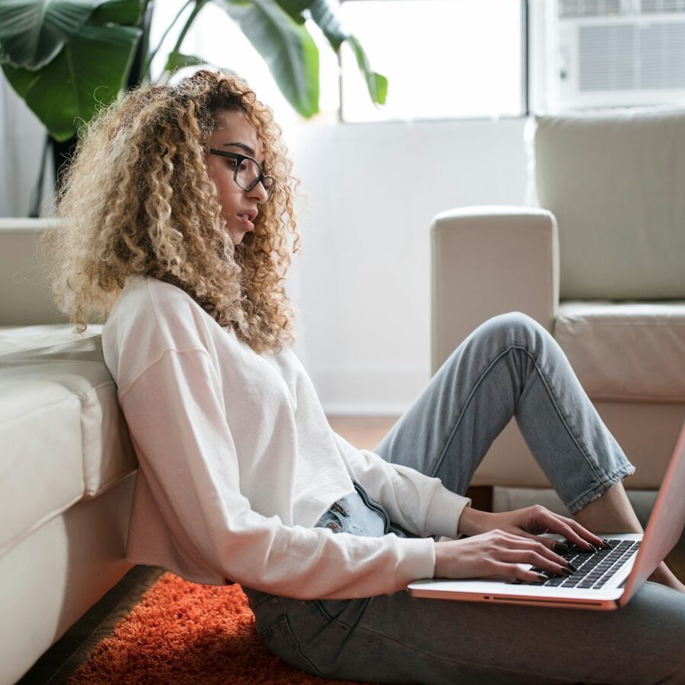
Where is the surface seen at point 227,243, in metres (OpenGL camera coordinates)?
(-0.14, 0.12, -1.16)

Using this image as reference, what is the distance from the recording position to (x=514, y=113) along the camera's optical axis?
3424 mm

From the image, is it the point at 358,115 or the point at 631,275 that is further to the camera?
the point at 358,115

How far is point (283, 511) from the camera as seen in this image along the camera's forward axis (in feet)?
3.55

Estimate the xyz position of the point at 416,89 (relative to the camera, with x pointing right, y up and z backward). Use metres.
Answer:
(0.26, 0.90, -3.39)

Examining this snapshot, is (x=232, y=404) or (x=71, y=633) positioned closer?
(x=232, y=404)

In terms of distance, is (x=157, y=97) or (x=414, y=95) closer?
(x=157, y=97)

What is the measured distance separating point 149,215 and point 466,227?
0.91m

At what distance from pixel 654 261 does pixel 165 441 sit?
1.54m

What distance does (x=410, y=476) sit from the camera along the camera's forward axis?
1290mm

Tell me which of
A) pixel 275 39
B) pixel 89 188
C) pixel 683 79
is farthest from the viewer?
pixel 683 79

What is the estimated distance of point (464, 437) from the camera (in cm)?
134

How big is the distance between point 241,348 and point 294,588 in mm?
279

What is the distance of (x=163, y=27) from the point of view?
3206 millimetres

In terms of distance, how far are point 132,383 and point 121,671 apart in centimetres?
44

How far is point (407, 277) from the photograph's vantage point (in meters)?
3.42

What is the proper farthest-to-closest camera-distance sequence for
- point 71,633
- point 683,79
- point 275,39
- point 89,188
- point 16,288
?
point 683,79 → point 275,39 → point 16,288 → point 71,633 → point 89,188

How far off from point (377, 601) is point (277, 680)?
20 cm

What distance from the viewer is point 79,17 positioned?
2.39 m

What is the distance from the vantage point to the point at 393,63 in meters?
3.39

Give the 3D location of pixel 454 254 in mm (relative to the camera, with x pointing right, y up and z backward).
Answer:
(222, 175, -1894)

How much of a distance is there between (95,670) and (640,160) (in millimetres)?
1683

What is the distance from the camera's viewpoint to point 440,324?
192 cm
